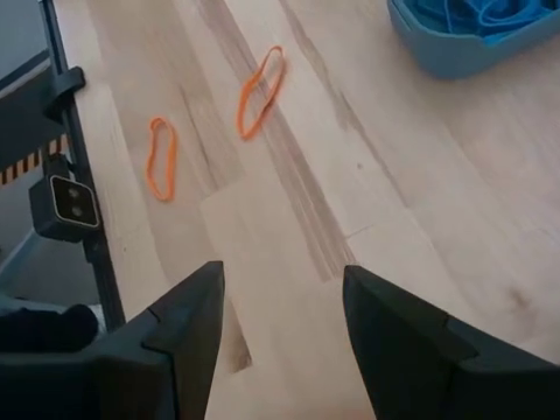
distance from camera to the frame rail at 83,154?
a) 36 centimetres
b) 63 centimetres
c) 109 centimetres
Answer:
a)
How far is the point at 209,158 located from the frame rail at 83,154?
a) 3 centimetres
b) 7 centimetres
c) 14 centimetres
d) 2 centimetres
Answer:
c)
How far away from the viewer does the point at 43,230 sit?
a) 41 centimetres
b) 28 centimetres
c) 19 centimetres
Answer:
b)
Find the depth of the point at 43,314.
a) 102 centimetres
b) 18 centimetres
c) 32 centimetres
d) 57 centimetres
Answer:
a)
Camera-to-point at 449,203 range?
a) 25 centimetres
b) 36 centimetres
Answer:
a)
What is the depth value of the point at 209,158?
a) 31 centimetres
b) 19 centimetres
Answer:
a)
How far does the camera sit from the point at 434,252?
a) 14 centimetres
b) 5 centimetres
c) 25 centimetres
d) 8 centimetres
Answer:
c)
